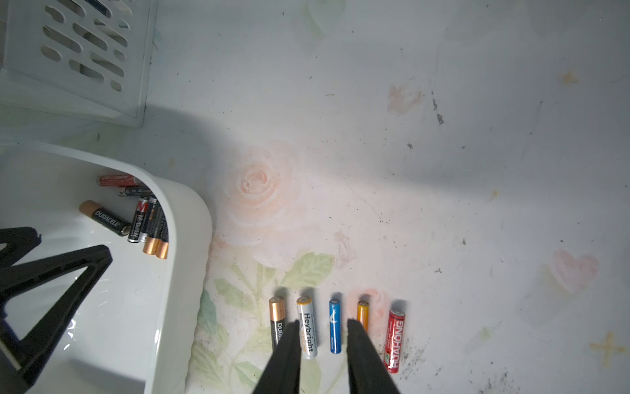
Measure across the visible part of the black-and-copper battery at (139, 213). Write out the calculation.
Actual size ≈ 4.3 cm
Edges: (132, 242), (144, 197)
Size in pixels = √((144 − 132)² + (242 − 197)²) = 47 px
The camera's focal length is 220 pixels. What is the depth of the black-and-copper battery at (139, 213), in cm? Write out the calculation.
Distance = focal length × actual size / size in pixels = 220 × 4.3 / 47 = 20.1 cm
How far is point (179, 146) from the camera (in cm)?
22.0
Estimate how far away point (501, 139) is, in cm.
18.9
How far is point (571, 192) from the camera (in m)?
0.184
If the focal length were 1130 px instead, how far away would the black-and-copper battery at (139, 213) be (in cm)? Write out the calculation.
Distance = focal length × actual size / size in pixels = 1130 × 4.3 / 47 = 103.4 cm
